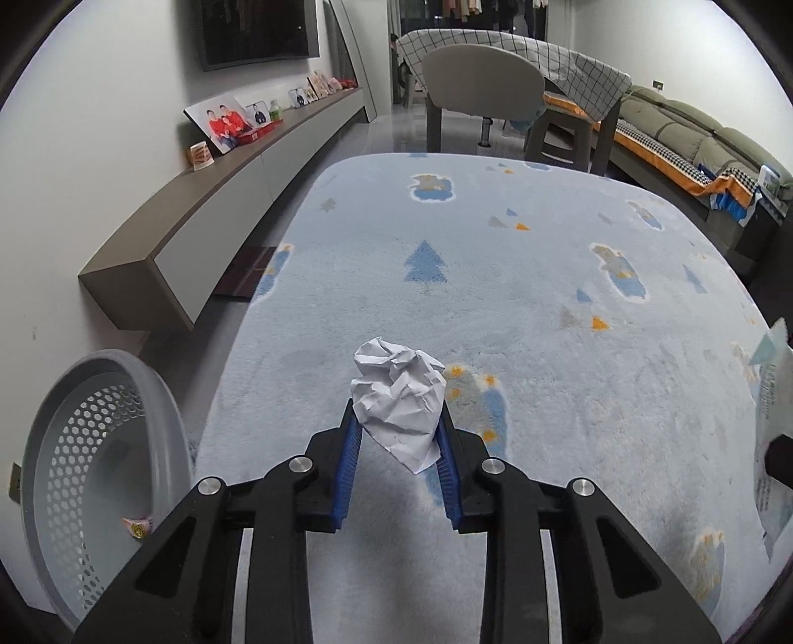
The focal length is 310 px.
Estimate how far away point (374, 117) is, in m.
2.56
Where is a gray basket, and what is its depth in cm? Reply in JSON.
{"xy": [169, 411], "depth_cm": 14.8}
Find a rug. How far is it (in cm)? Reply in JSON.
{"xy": [545, 297], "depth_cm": 21.9}
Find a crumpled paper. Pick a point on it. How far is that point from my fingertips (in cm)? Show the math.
Where the fingertips would meet: at (396, 411), depth ≈ 13.1 cm
Crumpled paper: at (399, 404), depth ≈ 10.4 cm
Ahead = object depth - fingertip depth = 10.4 - 13.1 = -2.7 cm
Right of the fingertips ≈ 0.1 cm
Down from the fingertips ≈ -0.9 cm
Total distance = √(ahead² + right² + down²) = √((-2.7)² + 0.1² + (-0.9)²) = 2.8 cm
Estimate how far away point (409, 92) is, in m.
2.90
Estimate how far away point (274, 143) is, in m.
0.82
